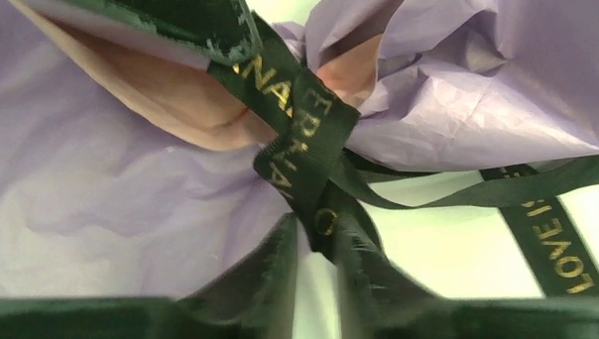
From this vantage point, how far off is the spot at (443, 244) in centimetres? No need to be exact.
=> ~20 centimeters
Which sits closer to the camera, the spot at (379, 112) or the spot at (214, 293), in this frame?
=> The spot at (214, 293)
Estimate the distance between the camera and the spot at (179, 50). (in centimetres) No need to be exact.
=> ~13 centimeters
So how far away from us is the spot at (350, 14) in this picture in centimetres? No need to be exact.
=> ~14 centimeters
